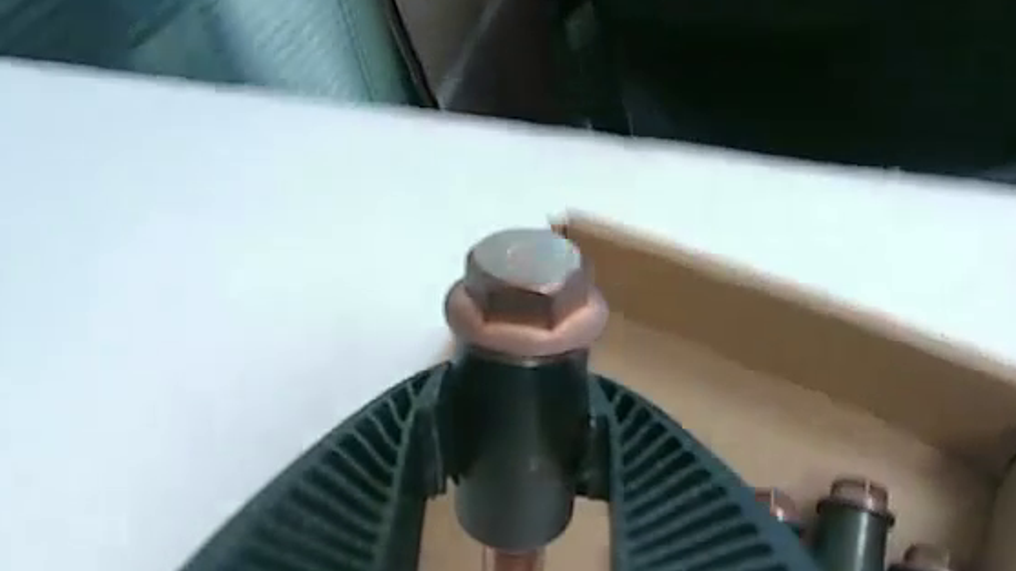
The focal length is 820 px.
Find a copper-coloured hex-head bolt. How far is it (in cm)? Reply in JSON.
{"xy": [526, 300], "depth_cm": 11.3}
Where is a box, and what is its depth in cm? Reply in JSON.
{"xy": [805, 389], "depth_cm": 27.5}
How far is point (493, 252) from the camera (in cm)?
12.0
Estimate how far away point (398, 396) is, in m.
0.12
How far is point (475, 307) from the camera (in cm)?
11.8
